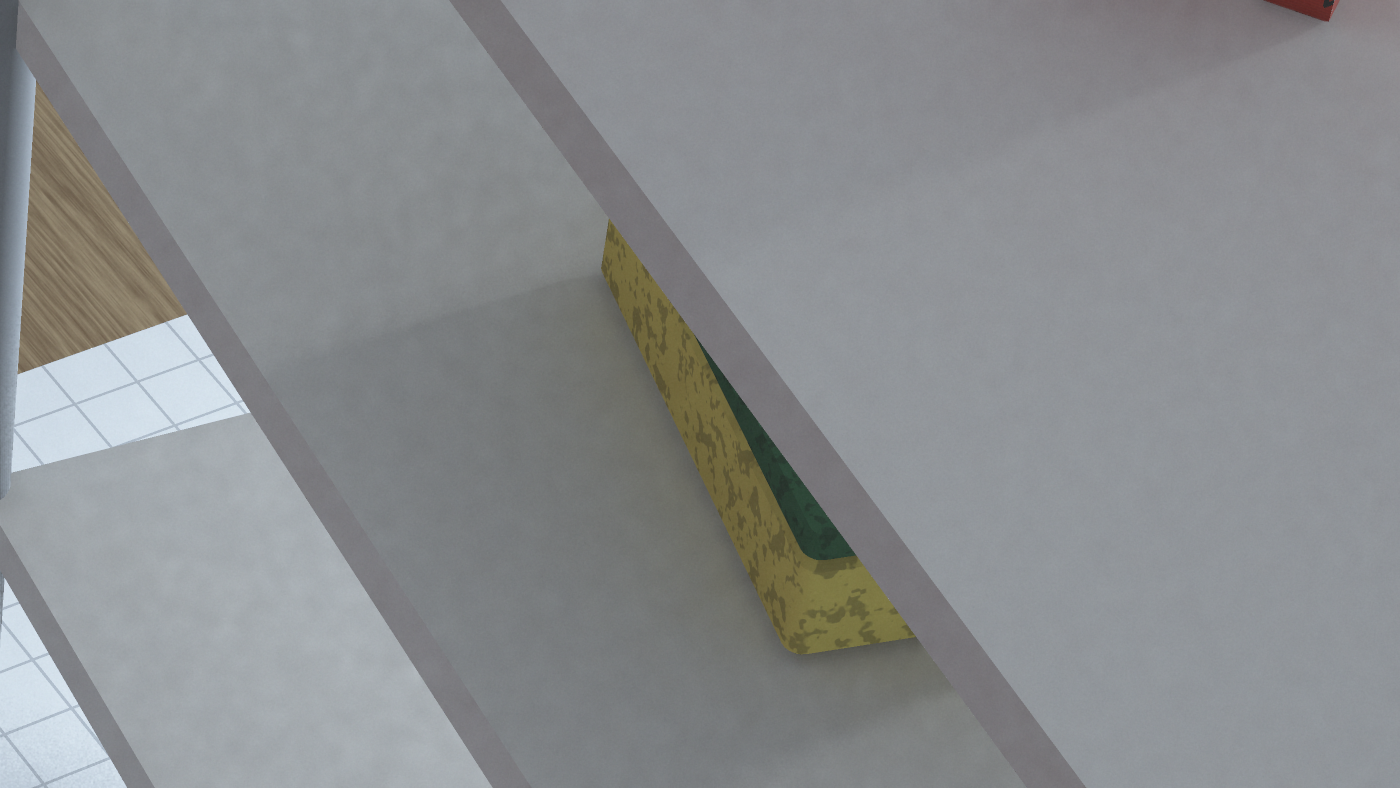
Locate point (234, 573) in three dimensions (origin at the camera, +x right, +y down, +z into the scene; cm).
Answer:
(-9.7, 3.8, 113.0)

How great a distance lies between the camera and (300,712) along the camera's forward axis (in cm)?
110.3

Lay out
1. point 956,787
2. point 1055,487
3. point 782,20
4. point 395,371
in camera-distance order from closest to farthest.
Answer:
point 1055,487, point 782,20, point 956,787, point 395,371

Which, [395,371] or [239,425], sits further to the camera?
[239,425]

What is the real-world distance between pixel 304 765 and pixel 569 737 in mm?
184

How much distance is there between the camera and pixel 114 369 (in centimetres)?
159.0

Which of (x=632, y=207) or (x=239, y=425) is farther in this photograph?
(x=239, y=425)

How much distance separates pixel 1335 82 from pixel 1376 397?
0.07 metres

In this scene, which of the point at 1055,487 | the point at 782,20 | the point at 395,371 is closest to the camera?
the point at 1055,487

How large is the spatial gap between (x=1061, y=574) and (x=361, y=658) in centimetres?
37.2

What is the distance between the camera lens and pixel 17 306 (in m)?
1.10

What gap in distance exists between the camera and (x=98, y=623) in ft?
3.66

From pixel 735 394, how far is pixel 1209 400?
163 millimetres

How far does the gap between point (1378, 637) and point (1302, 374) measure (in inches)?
2.17

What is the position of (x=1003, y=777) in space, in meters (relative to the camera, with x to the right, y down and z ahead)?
(0.052, 0.066, 0.925)

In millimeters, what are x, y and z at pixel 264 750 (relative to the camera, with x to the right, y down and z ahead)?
(-88, 72, 1094)

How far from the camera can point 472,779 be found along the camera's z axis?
1096 mm

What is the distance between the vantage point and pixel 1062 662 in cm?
75.3

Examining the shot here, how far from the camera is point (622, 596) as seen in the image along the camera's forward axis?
0.95 metres

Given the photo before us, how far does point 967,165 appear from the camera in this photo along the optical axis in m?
0.83

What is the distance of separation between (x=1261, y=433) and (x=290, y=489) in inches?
15.59

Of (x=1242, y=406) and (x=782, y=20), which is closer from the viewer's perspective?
(x=1242, y=406)

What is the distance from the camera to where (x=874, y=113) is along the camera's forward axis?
83.8 centimetres
